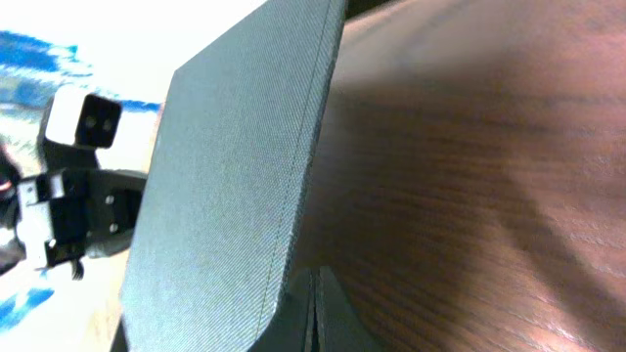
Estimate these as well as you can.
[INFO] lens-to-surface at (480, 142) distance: 13.8 centimeters
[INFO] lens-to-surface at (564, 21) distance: 12.5 centimeters
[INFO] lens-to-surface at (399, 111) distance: 18.0 centimeters
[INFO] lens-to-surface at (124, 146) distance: 83.5 centimeters
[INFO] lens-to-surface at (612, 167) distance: 10.2 centimeters
